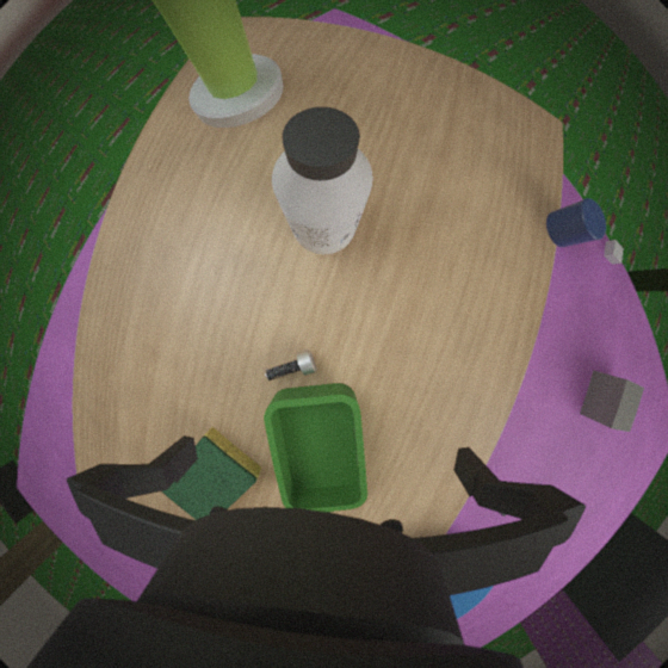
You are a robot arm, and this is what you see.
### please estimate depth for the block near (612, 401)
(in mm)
Its depth is about 199 millimeters.

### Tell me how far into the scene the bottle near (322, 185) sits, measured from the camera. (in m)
0.111 meters, roughly.

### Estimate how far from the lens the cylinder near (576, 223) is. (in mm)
178 millimeters, roughly.

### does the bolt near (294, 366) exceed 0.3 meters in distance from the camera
No

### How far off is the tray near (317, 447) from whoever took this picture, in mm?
Close to 231 millimeters.

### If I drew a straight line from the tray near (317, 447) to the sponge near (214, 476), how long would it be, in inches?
Somewhere around 3.7 inches.

